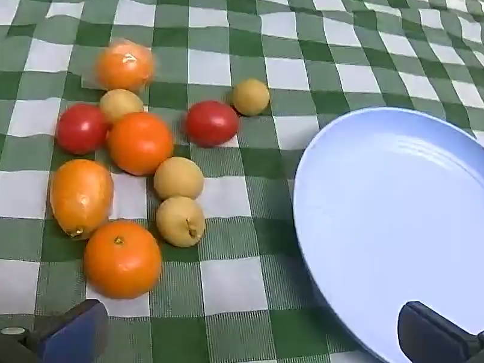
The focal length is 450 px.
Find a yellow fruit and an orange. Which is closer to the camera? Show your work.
Yellow fruit: pixel (179, 176), depth ≈ 27.5 cm
Orange: pixel (122, 255), depth ≈ 23.0 cm
Comparison: 23.0 < 27.5
Answer: orange
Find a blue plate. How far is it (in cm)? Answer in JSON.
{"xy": [406, 211], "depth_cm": 29.5}
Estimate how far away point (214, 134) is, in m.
0.308
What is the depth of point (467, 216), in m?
0.301
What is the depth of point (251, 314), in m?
0.243
